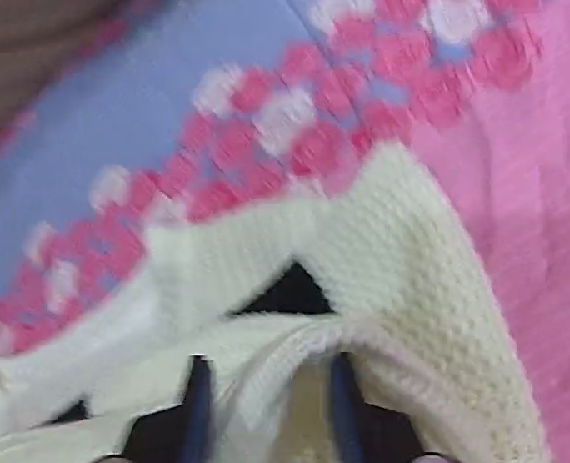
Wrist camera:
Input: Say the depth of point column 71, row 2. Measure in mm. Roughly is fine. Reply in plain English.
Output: Relative to the camera, point column 71, row 2 sits at a depth of 402 mm.
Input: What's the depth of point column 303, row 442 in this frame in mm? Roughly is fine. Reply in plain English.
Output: Point column 303, row 442 sits 129 mm from the camera.
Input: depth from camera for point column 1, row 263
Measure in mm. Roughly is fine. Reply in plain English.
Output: In camera coordinates, point column 1, row 263 has a depth of 371 mm.
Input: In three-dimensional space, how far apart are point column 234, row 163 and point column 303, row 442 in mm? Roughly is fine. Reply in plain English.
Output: Taking depth into account, point column 234, row 163 and point column 303, row 442 are 160 mm apart.
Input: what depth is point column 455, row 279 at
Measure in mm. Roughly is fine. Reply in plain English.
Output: Point column 455, row 279 sits 142 mm from the camera.
